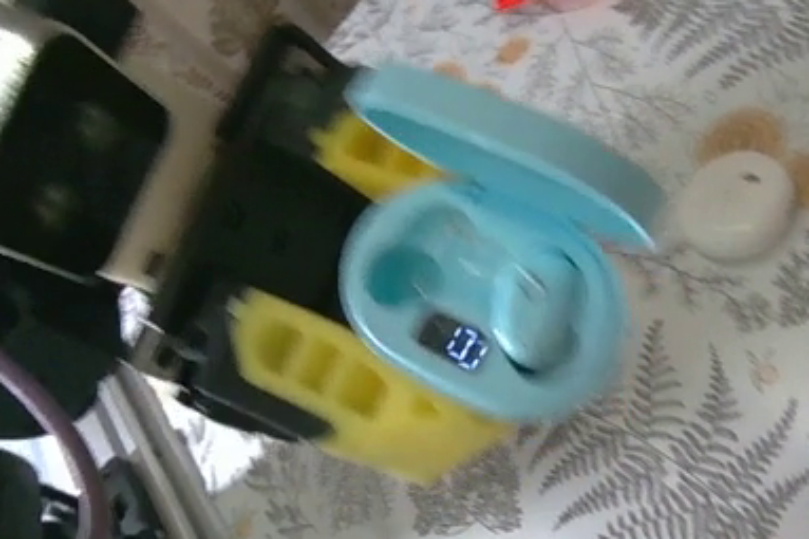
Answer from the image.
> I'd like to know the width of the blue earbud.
about 15 mm
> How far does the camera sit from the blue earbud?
about 153 mm
